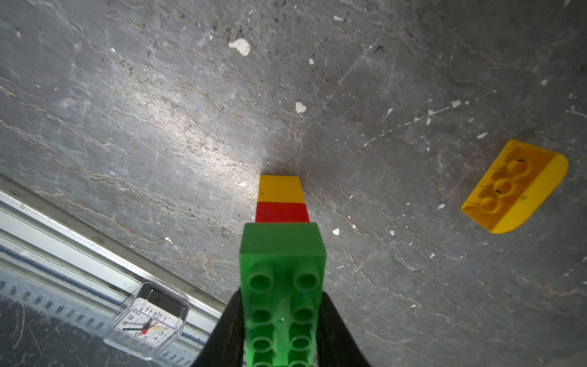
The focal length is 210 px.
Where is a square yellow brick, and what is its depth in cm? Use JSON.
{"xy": [280, 189], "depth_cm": 14.9}
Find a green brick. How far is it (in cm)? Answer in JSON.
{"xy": [282, 249], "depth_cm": 7.8}
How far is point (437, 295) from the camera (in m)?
0.25
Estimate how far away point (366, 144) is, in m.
0.16
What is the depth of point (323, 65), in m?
0.13
